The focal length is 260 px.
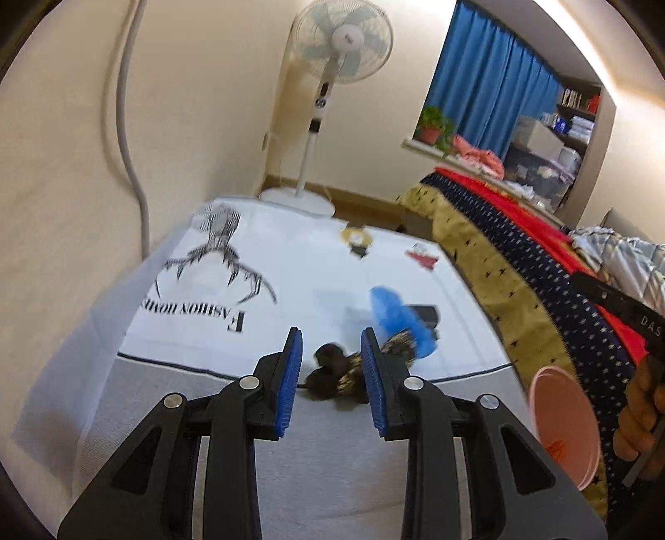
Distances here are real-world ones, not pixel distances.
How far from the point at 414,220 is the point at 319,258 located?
2.634 ft

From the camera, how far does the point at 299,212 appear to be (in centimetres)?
44.8

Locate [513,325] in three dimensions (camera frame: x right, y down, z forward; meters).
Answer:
(0.428, 0.128, 0.485)

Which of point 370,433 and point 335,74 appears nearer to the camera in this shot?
point 370,433

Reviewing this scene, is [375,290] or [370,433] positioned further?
[375,290]

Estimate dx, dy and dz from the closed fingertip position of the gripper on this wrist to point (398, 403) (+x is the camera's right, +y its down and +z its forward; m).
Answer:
(0.021, 0.007, -0.058)

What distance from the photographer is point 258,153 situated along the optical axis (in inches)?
37.75

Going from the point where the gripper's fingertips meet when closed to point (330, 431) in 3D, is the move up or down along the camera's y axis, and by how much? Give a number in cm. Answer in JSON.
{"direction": "down", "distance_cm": 9.9}

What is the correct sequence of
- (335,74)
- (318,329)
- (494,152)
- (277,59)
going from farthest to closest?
(494,152) → (335,74) → (277,59) → (318,329)

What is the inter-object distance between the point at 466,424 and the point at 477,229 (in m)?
0.75

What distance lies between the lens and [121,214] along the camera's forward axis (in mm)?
167

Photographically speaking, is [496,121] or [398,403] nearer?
[398,403]

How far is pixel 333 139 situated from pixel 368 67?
481 mm

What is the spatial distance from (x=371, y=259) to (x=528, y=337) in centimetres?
40.5

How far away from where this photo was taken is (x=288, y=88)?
1078mm

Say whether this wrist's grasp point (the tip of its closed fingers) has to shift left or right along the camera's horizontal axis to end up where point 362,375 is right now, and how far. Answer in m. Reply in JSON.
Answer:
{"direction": "right", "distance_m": 0.026}

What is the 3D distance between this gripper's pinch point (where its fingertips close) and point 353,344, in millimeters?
148

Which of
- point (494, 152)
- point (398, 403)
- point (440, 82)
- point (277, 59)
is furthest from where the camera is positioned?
point (494, 152)

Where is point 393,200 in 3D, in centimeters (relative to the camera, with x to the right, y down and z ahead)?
(38.8, -45.3, 156.6)

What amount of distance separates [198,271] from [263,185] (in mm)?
1171

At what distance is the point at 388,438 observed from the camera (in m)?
0.07

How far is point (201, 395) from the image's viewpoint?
17.4cm

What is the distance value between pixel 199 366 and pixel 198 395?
29 millimetres

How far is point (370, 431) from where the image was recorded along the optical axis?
0.19 metres

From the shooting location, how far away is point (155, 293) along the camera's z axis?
9.49 inches

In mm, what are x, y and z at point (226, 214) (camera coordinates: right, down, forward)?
(-174, -93, 389)

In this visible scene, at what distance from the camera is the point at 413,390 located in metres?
0.07
